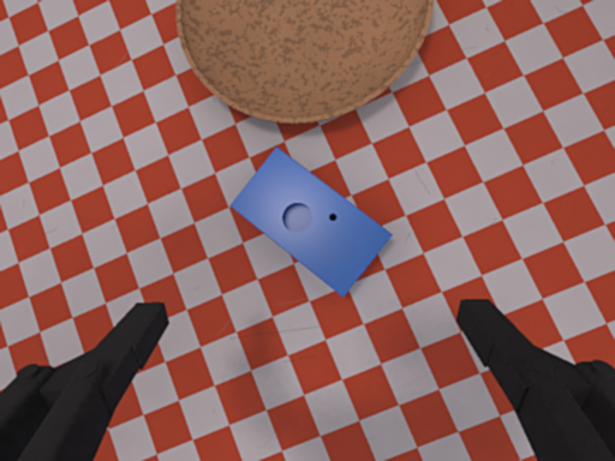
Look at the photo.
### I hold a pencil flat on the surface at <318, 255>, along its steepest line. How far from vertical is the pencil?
90 deg

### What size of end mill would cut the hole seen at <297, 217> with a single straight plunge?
18mm

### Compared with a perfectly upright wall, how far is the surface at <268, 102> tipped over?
65 deg

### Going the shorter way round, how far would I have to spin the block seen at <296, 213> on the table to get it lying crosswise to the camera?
39 deg

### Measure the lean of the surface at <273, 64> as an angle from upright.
90 deg

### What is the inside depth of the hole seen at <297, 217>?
8mm

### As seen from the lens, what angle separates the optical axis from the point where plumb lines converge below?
7 deg

